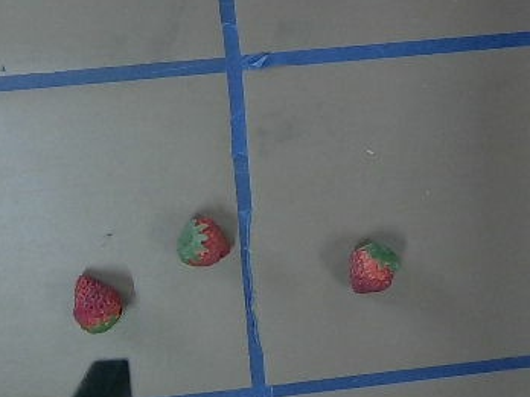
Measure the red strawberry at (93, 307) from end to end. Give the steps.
Physical span ≈ 3.1 cm
Opposite edges: (83, 328), (106, 283)
Apparent span = √((106 − 83)² + (328 − 283)²) = 51 px
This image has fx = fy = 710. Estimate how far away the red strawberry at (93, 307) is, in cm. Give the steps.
Distance from the camera = focal length × physical span / apparent span = 710 × 3.1 / 51 = 43.2 cm
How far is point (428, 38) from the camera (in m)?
0.470
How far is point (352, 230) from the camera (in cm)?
49.0
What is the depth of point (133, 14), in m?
0.450
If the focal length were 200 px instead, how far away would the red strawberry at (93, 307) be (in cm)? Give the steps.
Distance from the camera = focal length × physical span / apparent span = 200 × 3.1 / 51 = 12.2 cm
